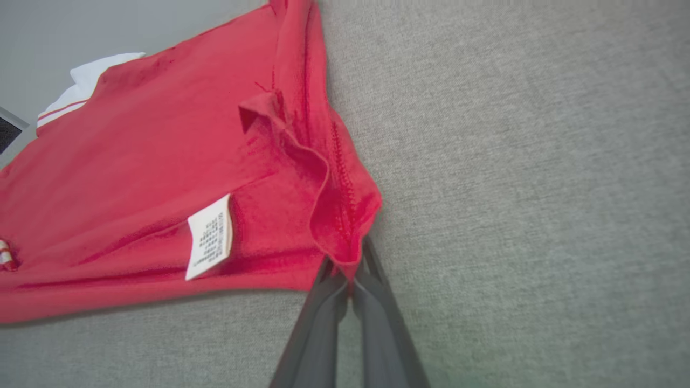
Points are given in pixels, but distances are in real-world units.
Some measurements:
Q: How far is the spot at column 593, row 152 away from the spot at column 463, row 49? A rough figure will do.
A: 78 mm.
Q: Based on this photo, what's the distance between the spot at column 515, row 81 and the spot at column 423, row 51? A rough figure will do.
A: 50 mm.
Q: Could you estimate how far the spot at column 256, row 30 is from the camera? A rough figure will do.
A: 197 mm.
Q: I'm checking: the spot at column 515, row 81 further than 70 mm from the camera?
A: Yes.
